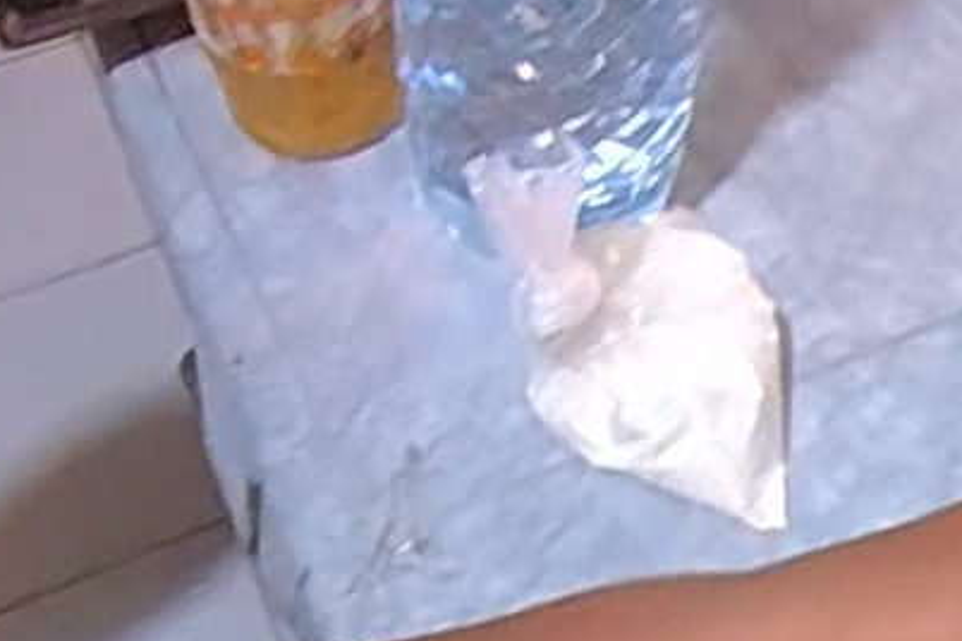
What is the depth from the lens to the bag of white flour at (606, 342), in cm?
42.5
